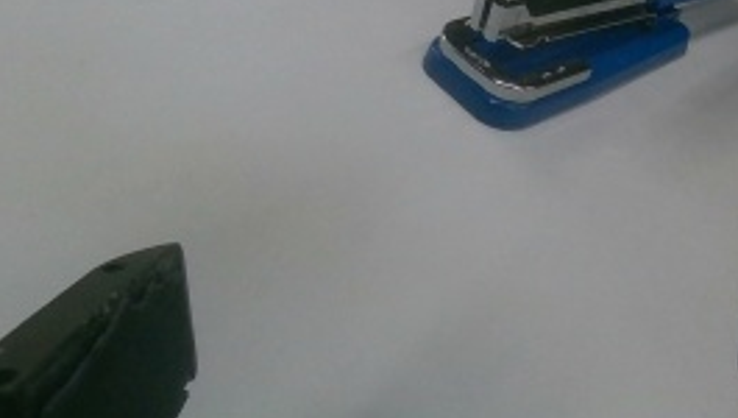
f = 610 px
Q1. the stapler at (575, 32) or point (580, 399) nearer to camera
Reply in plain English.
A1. Point (580, 399) is closest.

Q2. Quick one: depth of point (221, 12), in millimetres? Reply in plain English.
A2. Around 272 mm.

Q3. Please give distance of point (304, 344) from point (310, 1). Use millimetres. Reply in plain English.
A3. They're about 180 mm apart.

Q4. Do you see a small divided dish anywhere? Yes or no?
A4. No

